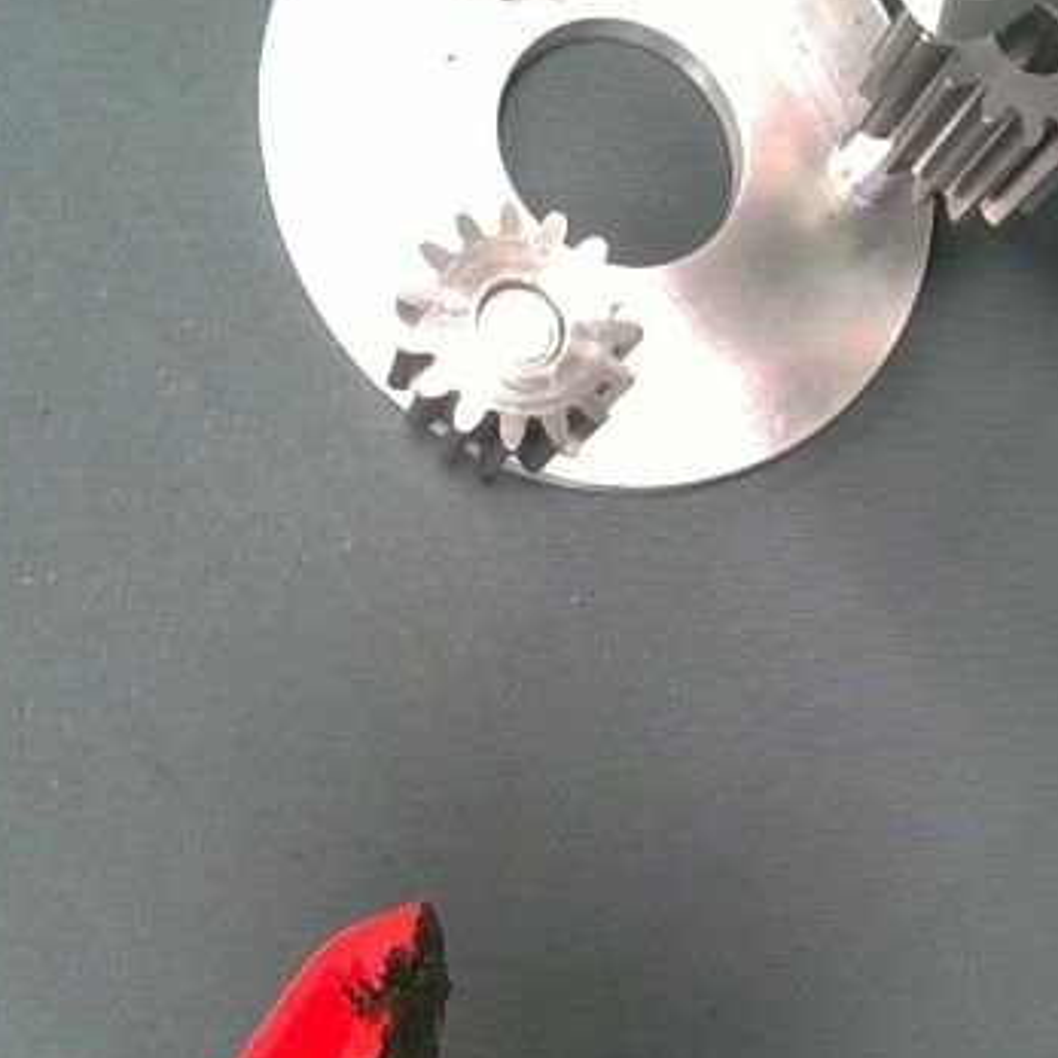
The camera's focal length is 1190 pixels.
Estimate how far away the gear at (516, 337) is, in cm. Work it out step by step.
True size ~ 3.7 cm
Opposite edges: (430, 280), (612, 402)
Size in pixels = sqrt((612 - 430)**2 + (402 - 280)**2) = 219 px
Distance = focal length * true size / size in pixels = 1190 * 3.7 / 219 = 20.1 cm
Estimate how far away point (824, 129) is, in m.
0.247
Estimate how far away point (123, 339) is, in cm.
21.1
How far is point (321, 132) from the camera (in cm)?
21.9
